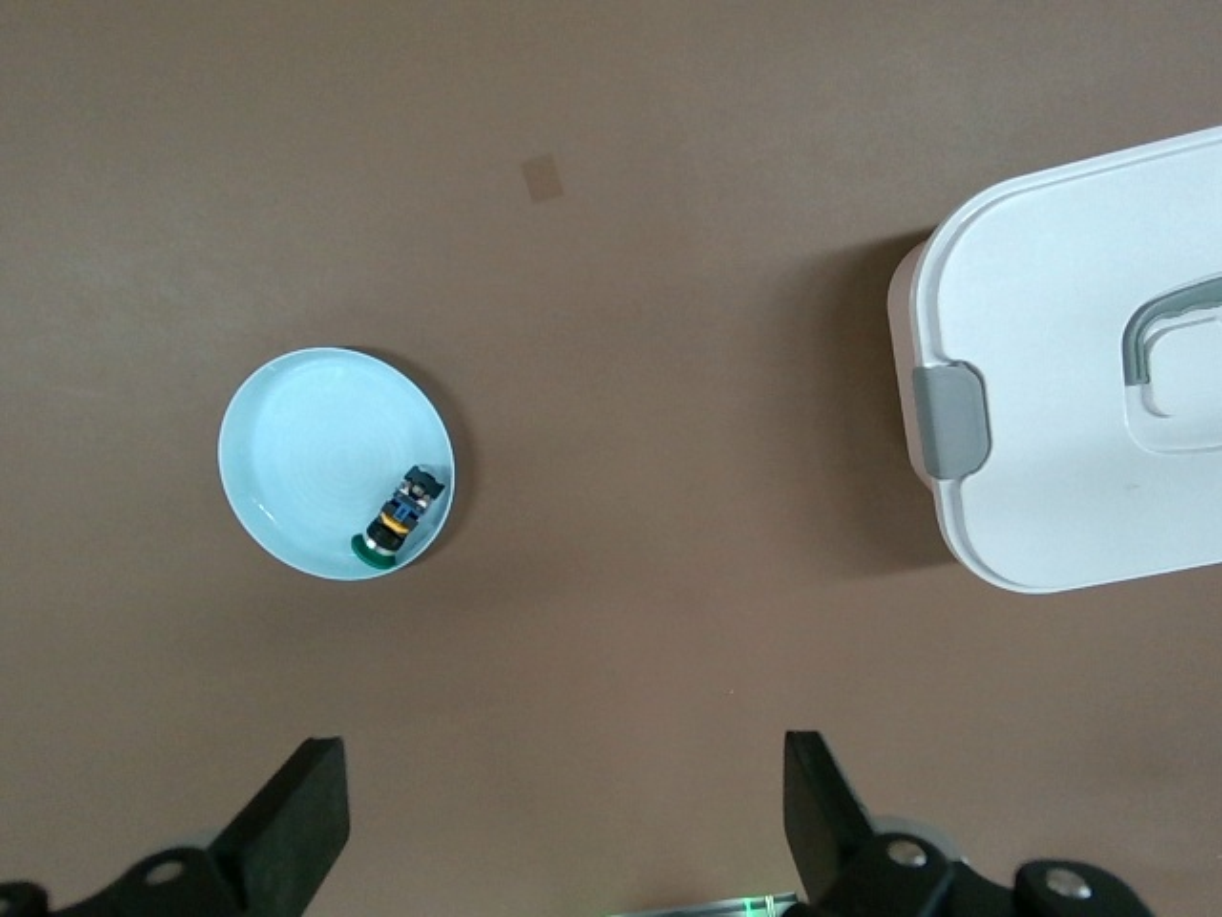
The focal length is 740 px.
- narrower than 78 millimeters, the blue plate at <308, 428>? Yes or no?
- no
- what's the real distance the blue plate at <308, 428> to the green cap at <371, 554>
- about 112 millimeters
